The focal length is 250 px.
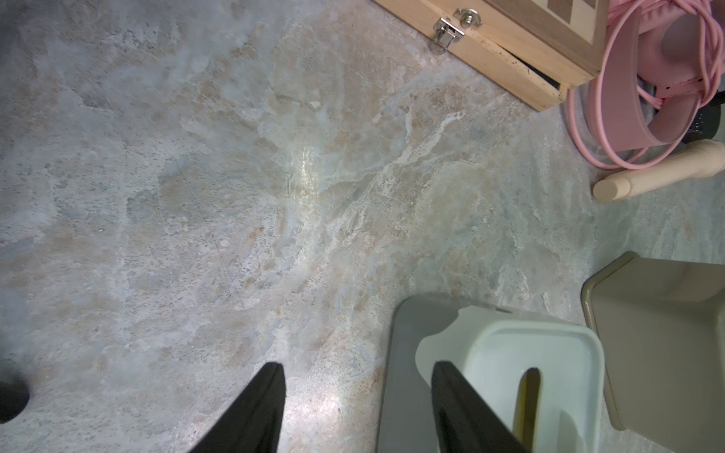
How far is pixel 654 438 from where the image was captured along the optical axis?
284 millimetres

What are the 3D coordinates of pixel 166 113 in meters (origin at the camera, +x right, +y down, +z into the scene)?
(-0.127, -0.073, 0.169)

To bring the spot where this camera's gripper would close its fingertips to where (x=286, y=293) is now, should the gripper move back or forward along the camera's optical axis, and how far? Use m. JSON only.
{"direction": "forward", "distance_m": 0.097}

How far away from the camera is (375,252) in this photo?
21.7cm

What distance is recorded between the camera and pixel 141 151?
0.16 metres

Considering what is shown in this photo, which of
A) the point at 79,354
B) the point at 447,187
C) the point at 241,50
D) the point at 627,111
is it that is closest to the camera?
the point at 79,354

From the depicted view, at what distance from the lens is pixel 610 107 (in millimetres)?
279

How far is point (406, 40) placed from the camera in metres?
0.23

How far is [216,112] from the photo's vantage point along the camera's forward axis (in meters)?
0.18

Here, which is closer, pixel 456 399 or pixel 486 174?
pixel 456 399

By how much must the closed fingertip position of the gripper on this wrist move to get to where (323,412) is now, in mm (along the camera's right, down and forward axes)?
(-27, 83, 105)

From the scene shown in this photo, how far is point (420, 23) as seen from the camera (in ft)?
0.74

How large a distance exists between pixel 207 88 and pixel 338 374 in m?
0.22

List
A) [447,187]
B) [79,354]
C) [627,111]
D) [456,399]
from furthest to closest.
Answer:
[627,111], [447,187], [79,354], [456,399]

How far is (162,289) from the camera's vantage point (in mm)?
167

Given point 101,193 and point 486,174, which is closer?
point 101,193

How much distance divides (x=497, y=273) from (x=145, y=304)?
0.30 m

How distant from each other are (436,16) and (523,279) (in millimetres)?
253

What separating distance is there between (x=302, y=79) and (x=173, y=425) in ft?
0.81

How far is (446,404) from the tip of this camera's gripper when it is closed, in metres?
0.03

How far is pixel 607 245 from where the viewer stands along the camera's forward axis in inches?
12.64

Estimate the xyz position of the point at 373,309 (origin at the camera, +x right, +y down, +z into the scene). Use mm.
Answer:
(14, 62, 215)

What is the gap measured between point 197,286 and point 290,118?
0.13 metres

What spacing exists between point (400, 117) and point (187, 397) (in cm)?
25.7

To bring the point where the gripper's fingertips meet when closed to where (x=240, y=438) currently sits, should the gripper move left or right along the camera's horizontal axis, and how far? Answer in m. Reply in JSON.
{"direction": "left", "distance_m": 0.029}

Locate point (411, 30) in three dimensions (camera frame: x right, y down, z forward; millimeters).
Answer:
(49, -171, 231)

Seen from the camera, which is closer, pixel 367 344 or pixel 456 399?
pixel 456 399
